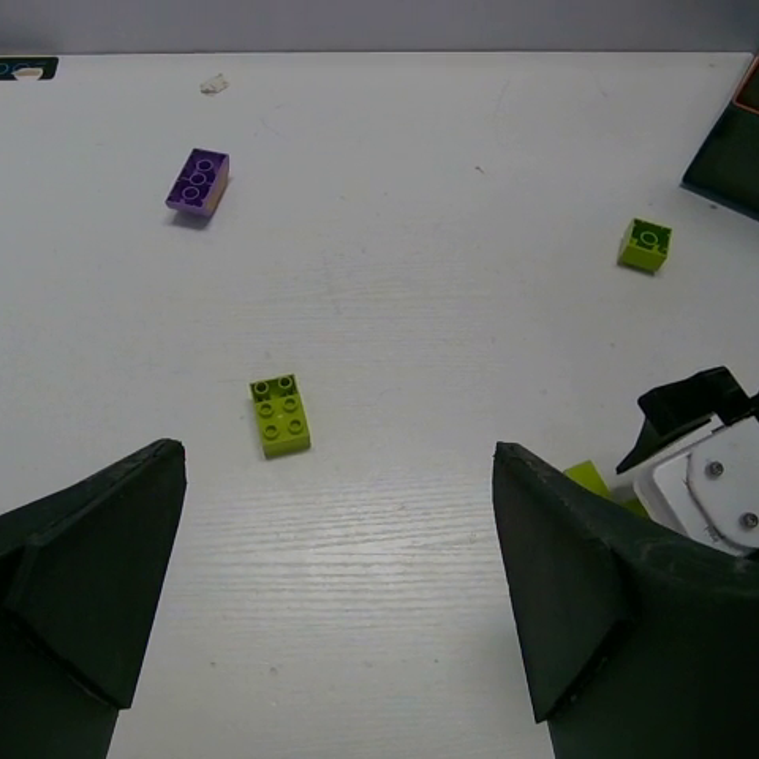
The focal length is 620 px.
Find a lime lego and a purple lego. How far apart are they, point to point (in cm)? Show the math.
Lime lego: at (283, 413), depth ≈ 41.0 cm
Purple lego: at (198, 179), depth ≈ 51.1 cm
Offset across the image ≈ 20.6 cm
Depth offset = 51.1 - 41.0 = 10.1 cm
Straight-line distance = sqrt(offset across the image^2 + depth offset^2) = sqrt(20.6^2 + 10.1^2) = 22.9 cm
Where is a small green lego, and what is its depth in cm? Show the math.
Pixel: (642, 244)
Opposite edges: (638, 269), (651, 223)
Size in the image = sqrt((651 - 638)^2 + (269 - 223)^2) = 48 px
Physical size ≈ 3.9 cm
Distance = focal length * physical size / size in the image = 620 * 3.9 / 48 = 50.4 cm
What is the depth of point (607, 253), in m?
0.51
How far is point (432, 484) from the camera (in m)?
0.41
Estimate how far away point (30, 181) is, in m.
0.53
